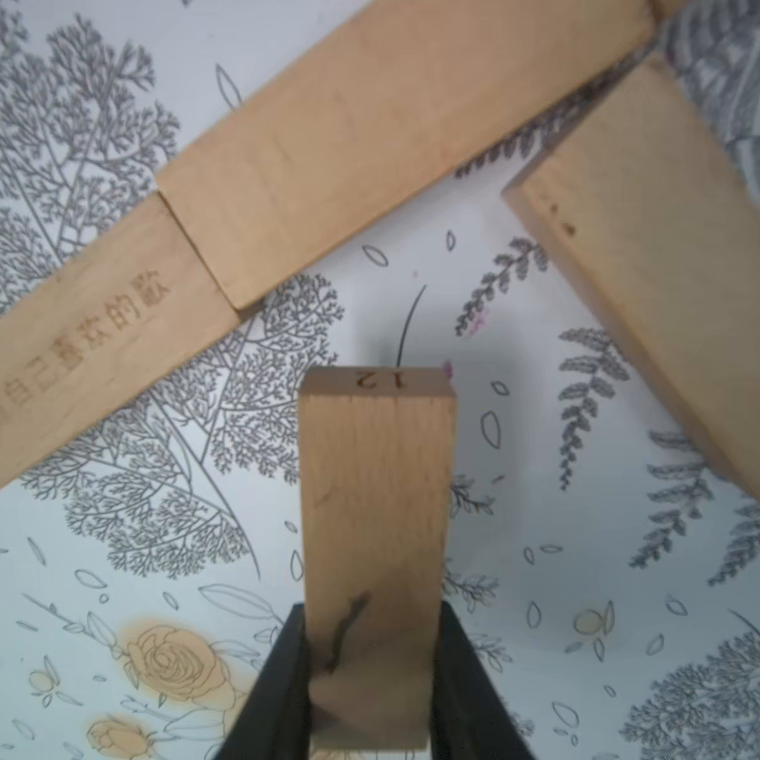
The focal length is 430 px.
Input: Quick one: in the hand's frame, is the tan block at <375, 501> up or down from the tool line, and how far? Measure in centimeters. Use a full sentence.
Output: From the hand camera's perspective, the tan block at <375, 501> is offset from the gripper centerline by 4.0 cm up.
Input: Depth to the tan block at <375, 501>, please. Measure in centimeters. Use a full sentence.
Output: The estimated depth of the tan block at <375, 501> from the camera is 7.0 cm.
